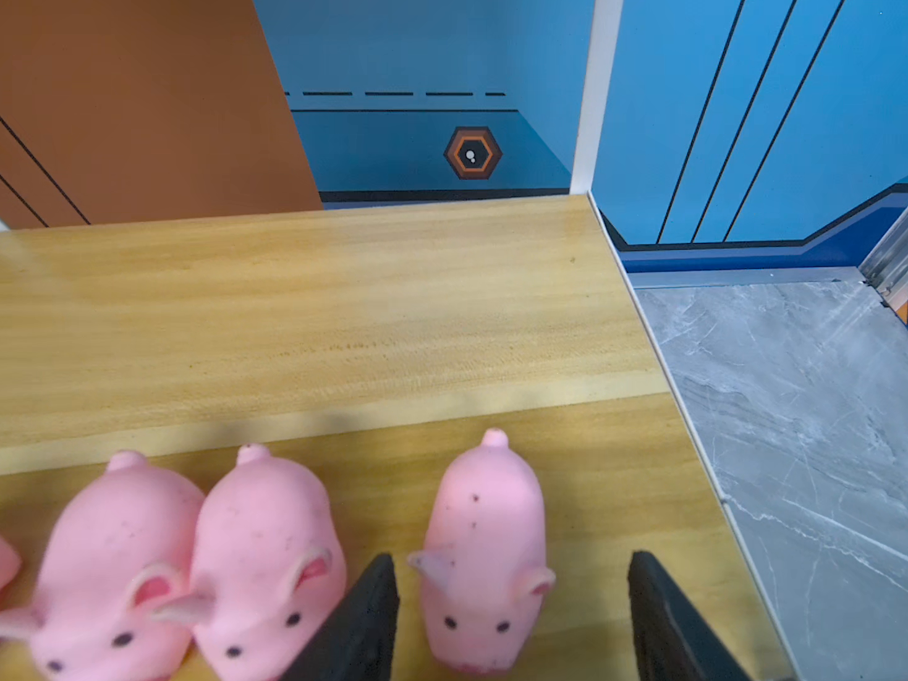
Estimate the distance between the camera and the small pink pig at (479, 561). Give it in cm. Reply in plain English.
As far as I can tell, the small pink pig at (479, 561) is 9.4cm from the camera.
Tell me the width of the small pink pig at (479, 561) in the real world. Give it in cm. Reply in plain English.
The physical width of the small pink pig at (479, 561) comes out to 3.2cm.
